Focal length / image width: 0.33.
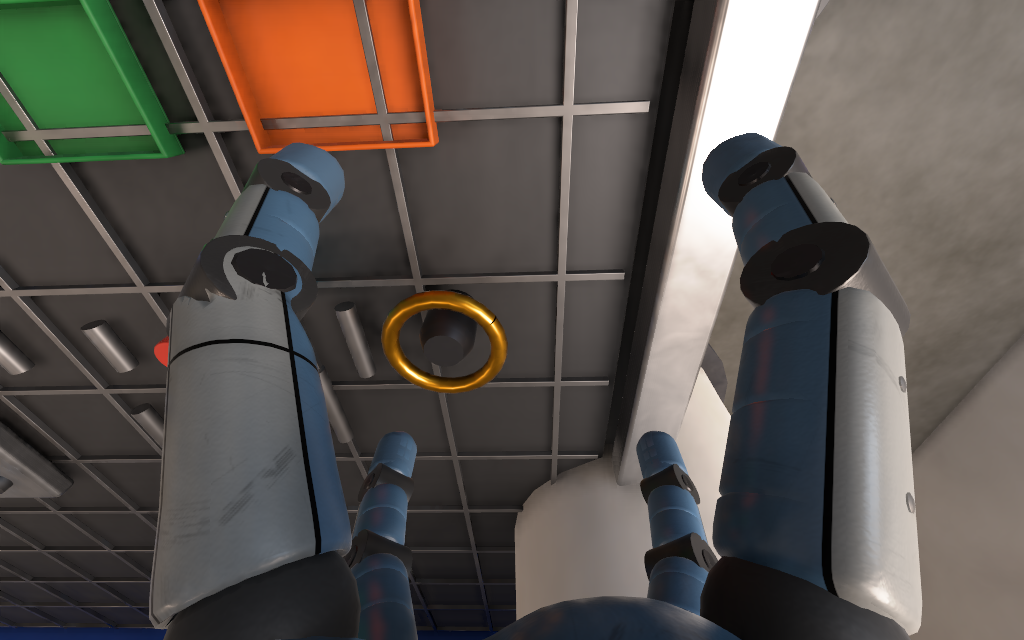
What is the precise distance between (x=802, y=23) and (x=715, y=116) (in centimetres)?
6.0

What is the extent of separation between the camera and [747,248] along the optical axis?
7.2cm

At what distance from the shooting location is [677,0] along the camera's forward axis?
0.844 feet

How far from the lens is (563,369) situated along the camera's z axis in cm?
42.7

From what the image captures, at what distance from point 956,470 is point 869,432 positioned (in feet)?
8.058

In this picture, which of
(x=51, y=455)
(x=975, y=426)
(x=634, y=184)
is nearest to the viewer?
(x=634, y=184)

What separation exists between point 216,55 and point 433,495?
0.577 meters

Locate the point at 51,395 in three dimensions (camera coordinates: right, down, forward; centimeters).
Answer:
(-59.3, 9.7, 46.8)

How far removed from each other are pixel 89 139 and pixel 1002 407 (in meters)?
2.510

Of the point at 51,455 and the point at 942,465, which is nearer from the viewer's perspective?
the point at 51,455

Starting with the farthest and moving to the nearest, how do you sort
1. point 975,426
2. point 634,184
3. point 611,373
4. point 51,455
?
point 975,426 > point 51,455 > point 611,373 > point 634,184

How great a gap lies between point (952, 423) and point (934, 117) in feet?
4.528

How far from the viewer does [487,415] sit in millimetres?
474

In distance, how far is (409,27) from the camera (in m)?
0.248

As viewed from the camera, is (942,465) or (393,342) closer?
(393,342)

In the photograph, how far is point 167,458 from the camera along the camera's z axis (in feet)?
0.145

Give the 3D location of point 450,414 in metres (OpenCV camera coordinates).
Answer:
(-0.080, 0.123, 0.472)

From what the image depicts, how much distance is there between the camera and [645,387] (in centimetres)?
37.9

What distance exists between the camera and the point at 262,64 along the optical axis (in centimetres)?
26.1

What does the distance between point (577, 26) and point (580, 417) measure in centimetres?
39.9

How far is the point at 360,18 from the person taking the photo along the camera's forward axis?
244 mm

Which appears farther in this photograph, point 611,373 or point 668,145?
point 611,373

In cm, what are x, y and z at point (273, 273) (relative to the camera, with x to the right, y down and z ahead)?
(-4.1, -0.8, 6.2)
